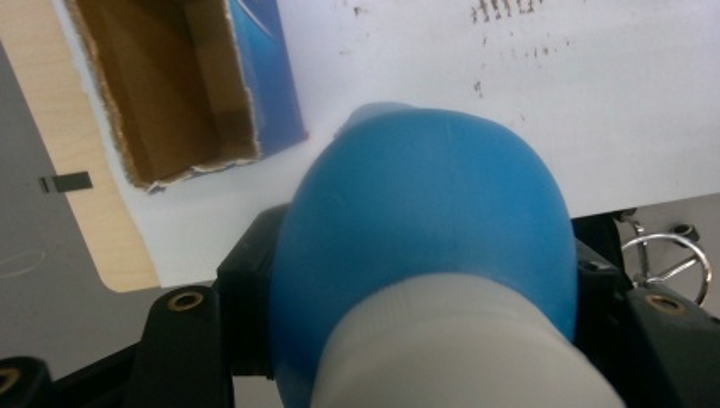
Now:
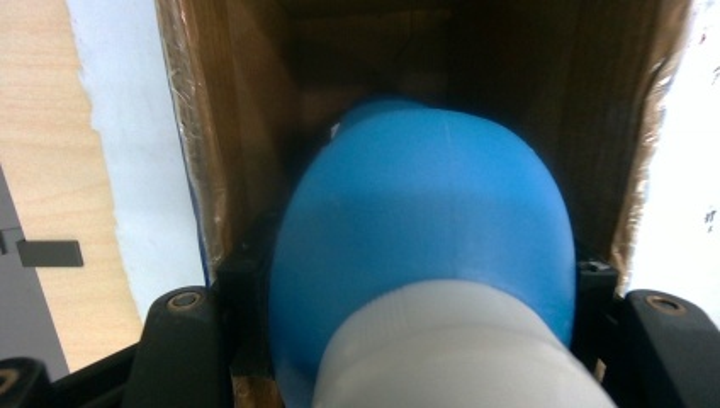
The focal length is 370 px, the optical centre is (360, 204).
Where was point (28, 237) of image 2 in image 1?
[58, 172]
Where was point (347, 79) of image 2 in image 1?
[219, 35]
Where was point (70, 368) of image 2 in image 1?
[95, 263]
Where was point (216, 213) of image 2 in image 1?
[91, 54]
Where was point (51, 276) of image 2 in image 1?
[75, 197]
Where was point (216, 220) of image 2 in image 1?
[91, 57]
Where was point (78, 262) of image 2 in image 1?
[89, 185]
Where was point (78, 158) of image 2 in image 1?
[80, 116]
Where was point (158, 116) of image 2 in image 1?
hidden
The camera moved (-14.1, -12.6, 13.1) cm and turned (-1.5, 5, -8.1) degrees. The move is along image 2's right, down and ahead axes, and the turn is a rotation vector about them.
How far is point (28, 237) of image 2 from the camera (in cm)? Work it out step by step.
Same point in image 1: (58, 172)
Lens distortion: small
With the camera's turn undone = (58, 172) rotated by (1.5, -5, 8.1) degrees = (8, 111)
Parallax in y = 111 - 237 = -126 px
Pixels from centre = 111 - 204 = -93 px
Depth = (focal length × move down - pixels from centre × move ahead) / parallax = (370 × (-12.6) - (-93) × 13.1) / (-126) = (-4662 - (-1218.3)) / (-126) = -3443.7 / (-126) = 27.3 cm
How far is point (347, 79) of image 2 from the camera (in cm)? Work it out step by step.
Same point in image 1: (219, 35)
Lens distortion: small
With the camera's turn undone = (219, 35) rotated by (1.5, -5, 8.1) degrees = (206, -5)
Parallax in x = 206 - 347 = -141 px
Pixels from centre = 206 - 360 = -154 px
Depth = (focal length × move right - pixels from centre × move ahead) / parallax = (370 × (-14.1) - (-154) × 13.1) / (-141) = (-5217 - (-2017.4)) / (-141) = -3199.6 / (-141) = 22.7 cm
